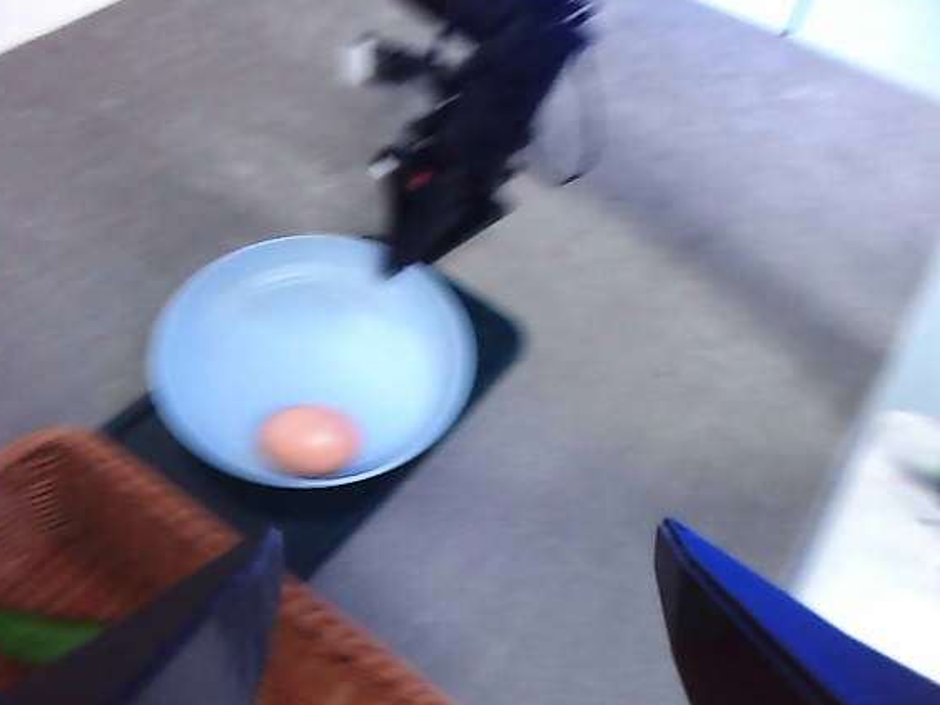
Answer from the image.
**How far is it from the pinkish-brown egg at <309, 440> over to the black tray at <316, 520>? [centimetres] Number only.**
5.0

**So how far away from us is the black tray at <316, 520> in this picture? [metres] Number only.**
0.460

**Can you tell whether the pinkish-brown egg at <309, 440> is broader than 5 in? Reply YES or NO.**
NO

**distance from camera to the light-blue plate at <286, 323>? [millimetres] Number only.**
549

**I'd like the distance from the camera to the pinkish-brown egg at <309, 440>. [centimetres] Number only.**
45.2

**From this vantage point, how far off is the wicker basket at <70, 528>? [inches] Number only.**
16.9

